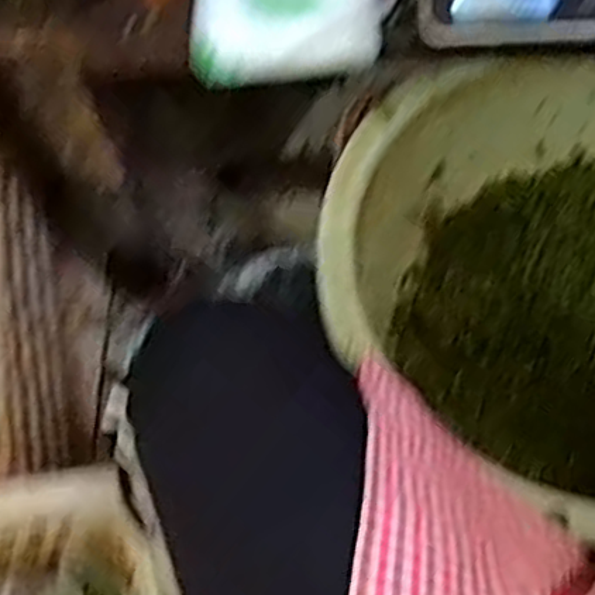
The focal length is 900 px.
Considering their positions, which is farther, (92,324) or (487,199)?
(92,324)

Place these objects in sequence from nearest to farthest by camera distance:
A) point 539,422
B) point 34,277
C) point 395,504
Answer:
point 395,504 → point 539,422 → point 34,277

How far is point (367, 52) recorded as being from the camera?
1.802ft

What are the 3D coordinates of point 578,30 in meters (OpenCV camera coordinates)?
(0.175, -0.167, 0.551)

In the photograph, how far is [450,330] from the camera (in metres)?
0.677

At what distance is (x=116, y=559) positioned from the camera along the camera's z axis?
56.8 centimetres

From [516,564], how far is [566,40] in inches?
12.55

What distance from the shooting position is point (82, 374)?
0.934 m

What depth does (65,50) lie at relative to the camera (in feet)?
2.015

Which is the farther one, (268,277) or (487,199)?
(268,277)

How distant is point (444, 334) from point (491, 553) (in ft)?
0.847

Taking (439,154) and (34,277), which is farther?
(34,277)

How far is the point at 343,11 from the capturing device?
1.818 ft

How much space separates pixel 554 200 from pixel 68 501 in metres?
0.441

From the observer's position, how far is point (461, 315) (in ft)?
2.221

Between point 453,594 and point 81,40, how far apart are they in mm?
424

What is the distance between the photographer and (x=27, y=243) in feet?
2.786

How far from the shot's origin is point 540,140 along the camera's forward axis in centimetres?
74.8

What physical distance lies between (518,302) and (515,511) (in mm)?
232

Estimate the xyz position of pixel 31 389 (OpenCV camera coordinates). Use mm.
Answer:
(-218, 75, 757)

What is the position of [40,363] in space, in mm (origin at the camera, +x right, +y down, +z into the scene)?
(-223, 57, 799)

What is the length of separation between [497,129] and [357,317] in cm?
25.6

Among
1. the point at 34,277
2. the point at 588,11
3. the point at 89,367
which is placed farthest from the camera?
the point at 89,367
